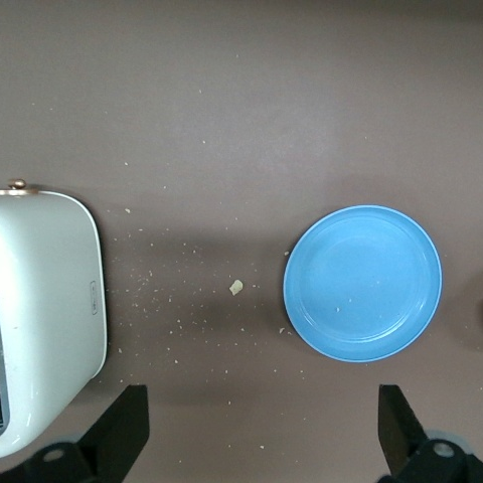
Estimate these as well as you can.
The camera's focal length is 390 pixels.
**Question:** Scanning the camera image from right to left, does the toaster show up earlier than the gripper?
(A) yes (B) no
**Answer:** (B) no

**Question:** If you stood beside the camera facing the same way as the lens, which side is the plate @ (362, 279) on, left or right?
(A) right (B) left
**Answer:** (A) right

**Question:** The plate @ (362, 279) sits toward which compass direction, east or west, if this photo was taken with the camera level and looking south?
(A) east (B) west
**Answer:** (B) west

